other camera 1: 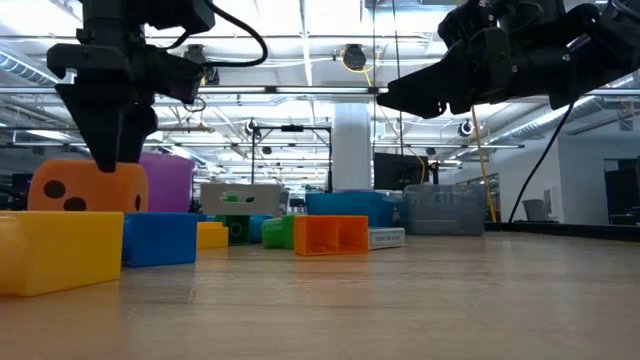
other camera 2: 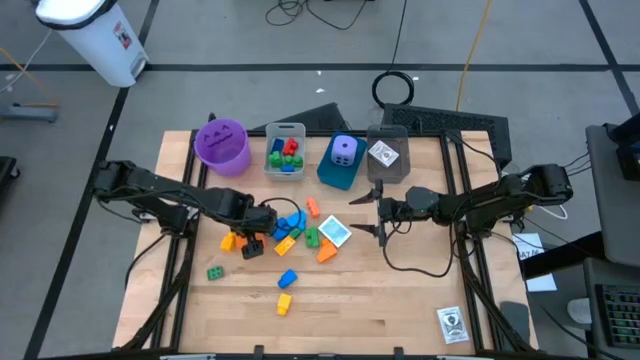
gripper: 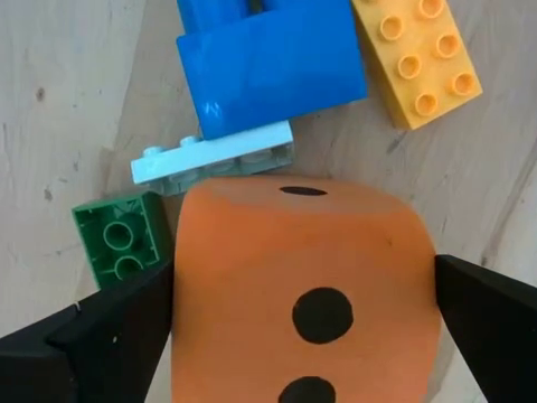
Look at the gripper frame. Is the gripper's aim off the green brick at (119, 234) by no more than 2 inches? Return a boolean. false
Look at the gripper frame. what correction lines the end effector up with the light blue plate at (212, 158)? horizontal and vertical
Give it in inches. left: 1.3 inches, up: 1.0 inches
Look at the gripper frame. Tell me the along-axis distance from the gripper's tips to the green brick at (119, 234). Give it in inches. around 1.6 inches
